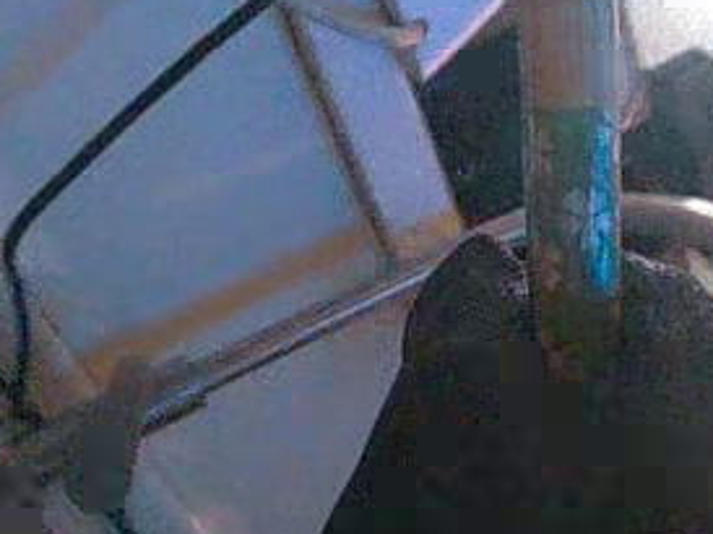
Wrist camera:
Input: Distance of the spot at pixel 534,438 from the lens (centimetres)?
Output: The camera sees the spot at pixel 534,438 at a depth of 6.9 centimetres.
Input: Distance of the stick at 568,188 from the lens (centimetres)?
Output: The camera sees the stick at 568,188 at a depth of 7.7 centimetres.
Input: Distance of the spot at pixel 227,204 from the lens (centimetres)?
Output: The camera sees the spot at pixel 227,204 at a depth of 50.0 centimetres.
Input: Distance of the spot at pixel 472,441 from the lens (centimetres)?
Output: The camera sees the spot at pixel 472,441 at a depth of 6.9 centimetres.
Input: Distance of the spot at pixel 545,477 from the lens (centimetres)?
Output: The camera sees the spot at pixel 545,477 at a depth of 6.8 centimetres.
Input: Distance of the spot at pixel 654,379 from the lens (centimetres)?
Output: The camera sees the spot at pixel 654,379 at a depth of 7.3 centimetres.
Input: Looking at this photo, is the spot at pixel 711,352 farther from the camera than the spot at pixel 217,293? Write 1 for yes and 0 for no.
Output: 0
